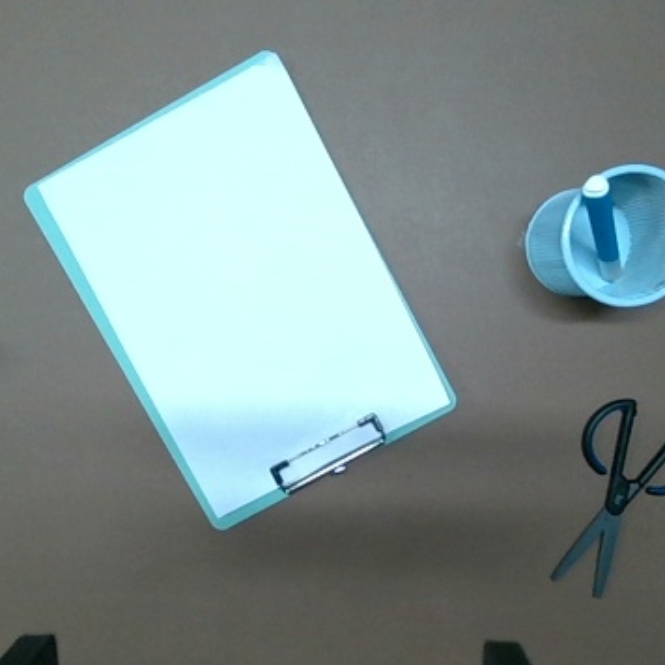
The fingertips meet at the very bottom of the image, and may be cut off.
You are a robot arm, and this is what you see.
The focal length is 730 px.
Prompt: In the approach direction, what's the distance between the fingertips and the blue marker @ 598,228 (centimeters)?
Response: about 33.1 centimeters

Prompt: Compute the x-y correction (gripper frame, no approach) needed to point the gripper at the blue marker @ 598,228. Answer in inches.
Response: right 7.7 inches / up 5.2 inches

